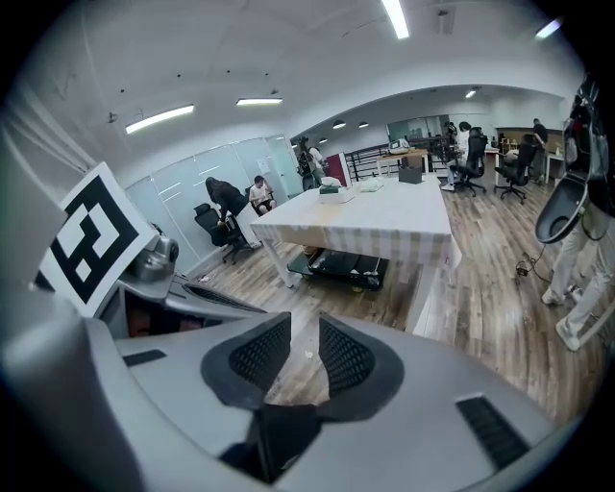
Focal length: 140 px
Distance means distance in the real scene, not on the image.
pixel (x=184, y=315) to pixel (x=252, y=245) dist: 9.0 ft
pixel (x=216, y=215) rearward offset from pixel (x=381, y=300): 4.9 ft
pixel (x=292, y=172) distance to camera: 16.3 ft
